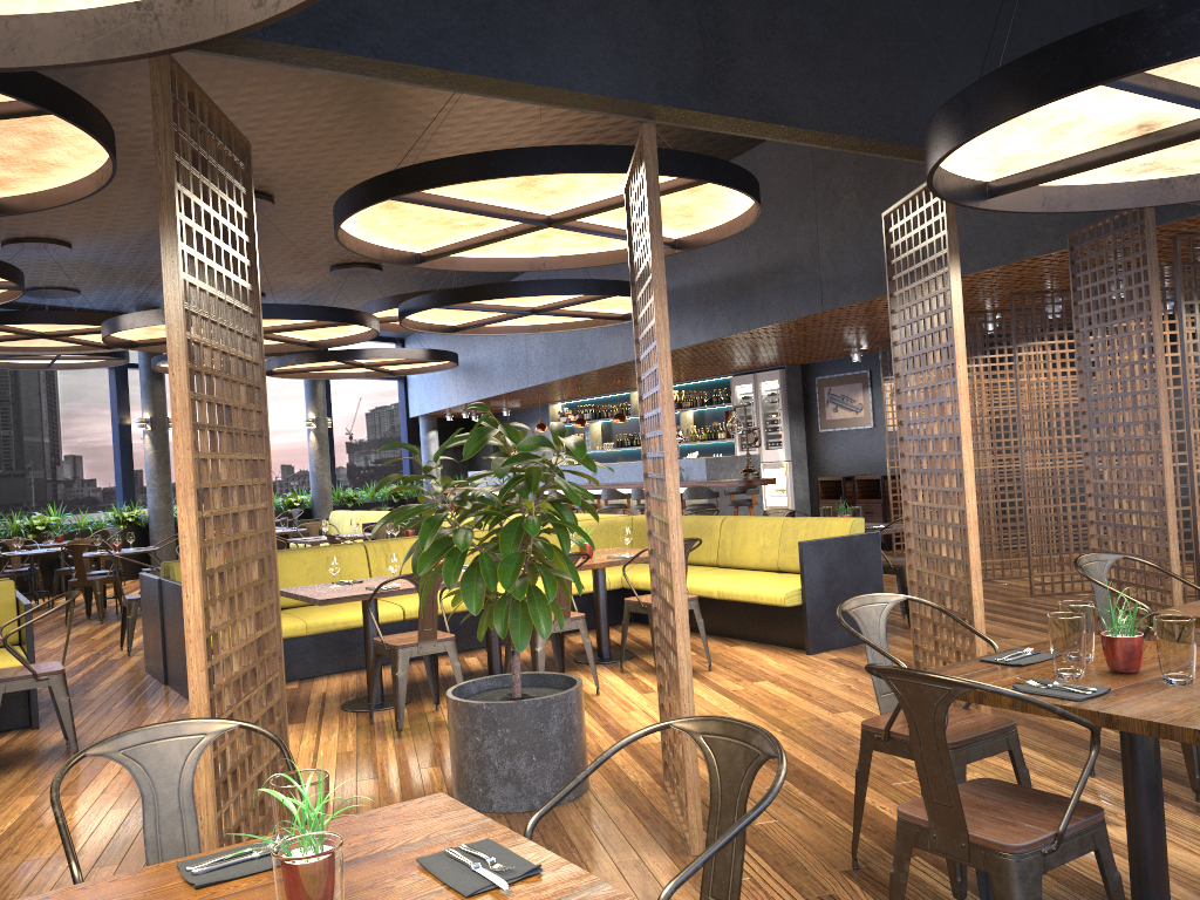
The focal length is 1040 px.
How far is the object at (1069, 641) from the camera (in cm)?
297.1
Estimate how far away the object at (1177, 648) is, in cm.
282.2
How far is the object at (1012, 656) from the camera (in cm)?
326.7
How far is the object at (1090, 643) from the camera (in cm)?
316.4
